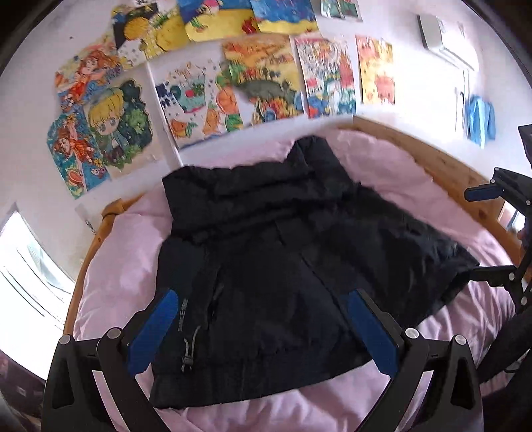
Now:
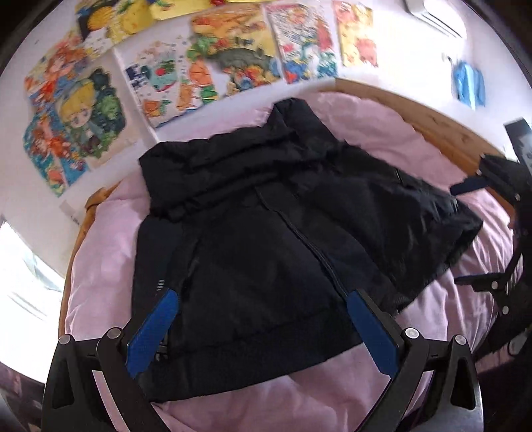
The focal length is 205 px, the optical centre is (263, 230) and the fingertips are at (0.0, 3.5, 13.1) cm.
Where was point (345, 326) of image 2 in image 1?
[350, 351]
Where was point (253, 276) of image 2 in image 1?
[273, 303]
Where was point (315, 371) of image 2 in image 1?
[321, 387]
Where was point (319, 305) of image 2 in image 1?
[329, 333]
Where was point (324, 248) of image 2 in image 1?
[335, 284]
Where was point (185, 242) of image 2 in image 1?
[209, 267]
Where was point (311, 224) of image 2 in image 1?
[324, 262]
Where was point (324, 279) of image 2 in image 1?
[334, 310]
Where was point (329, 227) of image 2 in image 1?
[341, 266]
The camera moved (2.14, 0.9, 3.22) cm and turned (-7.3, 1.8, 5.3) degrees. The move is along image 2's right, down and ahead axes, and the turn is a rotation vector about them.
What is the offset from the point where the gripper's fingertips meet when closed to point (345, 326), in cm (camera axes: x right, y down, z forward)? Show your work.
In image 1: (350, 351)
Lens distortion: too large to triangulate
Depth ≈ 13.9 cm
Right of the camera ≈ 6.4 cm
Down from the camera ≈ 7.5 cm
Offset = (right, down, depth) - fingertips = (6.4, 7.5, 13.9) - (0.0, 3.5, 13.1) = (6.4, 4.0, 0.8) cm
Would closing now pinch that exact spot? no
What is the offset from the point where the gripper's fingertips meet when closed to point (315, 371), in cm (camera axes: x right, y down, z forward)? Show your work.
In image 1: (321, 387)
Lens distortion: too large to triangulate
Depth ≈ 14.1 cm
Right of the camera ≈ 4.4 cm
Down from the camera ≈ 12.0 cm
Offset = (right, down, depth) - fingertips = (4.4, 12.0, 14.1) - (0.0, 3.5, 13.1) = (4.4, 8.5, 1.0) cm
Would closing now pinch that exact spot? no
